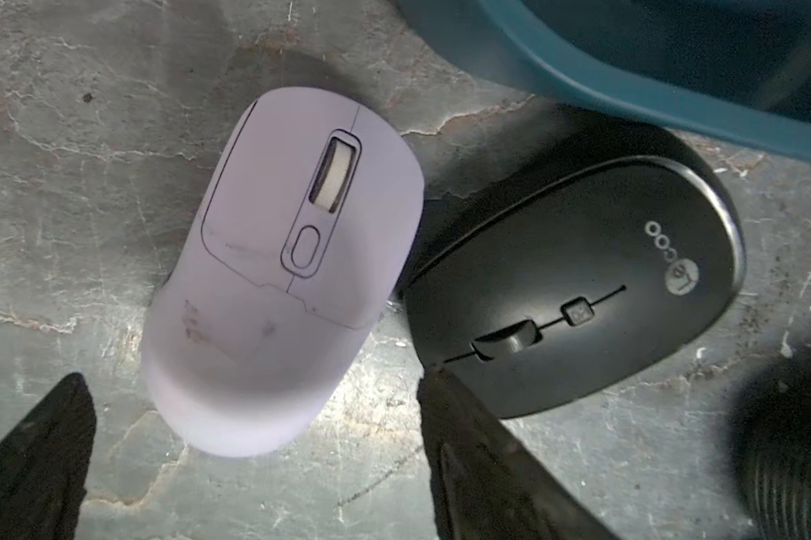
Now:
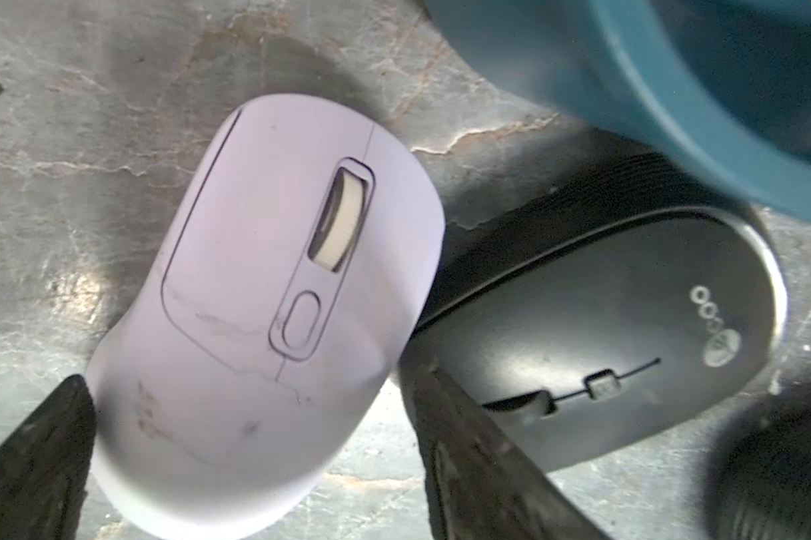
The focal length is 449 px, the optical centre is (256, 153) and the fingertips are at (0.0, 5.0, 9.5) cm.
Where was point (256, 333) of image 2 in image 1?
[271, 256]
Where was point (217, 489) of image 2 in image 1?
[248, 388]
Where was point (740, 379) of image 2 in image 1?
[713, 312]
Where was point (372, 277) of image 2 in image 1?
[369, 216]
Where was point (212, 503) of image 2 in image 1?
[246, 403]
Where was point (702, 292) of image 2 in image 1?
[654, 226]
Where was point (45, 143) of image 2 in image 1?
[121, 137]
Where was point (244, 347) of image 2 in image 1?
[262, 266]
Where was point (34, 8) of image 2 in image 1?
[115, 38]
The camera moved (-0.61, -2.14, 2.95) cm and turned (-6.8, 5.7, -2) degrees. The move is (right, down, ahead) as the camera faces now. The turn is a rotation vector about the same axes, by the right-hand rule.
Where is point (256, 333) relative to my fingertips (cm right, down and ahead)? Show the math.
Same point in image 1: (271, 256)
Lens distortion: small
With the camera's turn undone = (271, 256) rotated by (6.8, -5.7, 2) degrees = (224, 201)
Disparity in y = 201 - 333 = -132 px
Pixels from centre = 201 - 153 = 48 px
Depth = (focal length * move down - pixels from centre * move ahead) / disparity = (449 * (-2.14) - 48 * 2.95) / (-132) = (-960.86 - 141.6) / (-132) = -1102.46 / (-132) = 8.4 cm
Right of the camera ≈ 0.0 cm
Down from the camera ≈ 3.1 cm
Offset = (right, down, depth) - fingertips = (0.0, 3.1, 8.4) - (0.0, 5.0, 9.5) = (0.0, -1.9, -1.1) cm
Between the fingers? no
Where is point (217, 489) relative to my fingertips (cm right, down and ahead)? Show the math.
Same point in image 1: (248, 388)
Lens distortion: small
With the camera's turn undone = (248, 388) rotated by (6.8, -5.7, 2) degrees = (198, 324)
Disparity in y = 324 - 489 = -165 px
Pixels from centre = 324 - 153 = 171 px
Depth = (focal length * move down - pixels from centre * move ahead) / disparity = (449 * (-2.14) - 171 * 2.95) / (-165) = (-960.86 - 504.45) / (-165) = -1465.31 / (-165) = 8.9 cm
Right of the camera ≈ -0.8 cm
Down from the camera ≈ 6.2 cm
Offset = (right, down, depth) - fingertips = (-0.8, 6.2, 8.9) - (0.0, 5.0, 9.5) = (-0.8, 1.2, -0.6) cm
Between the fingers? yes
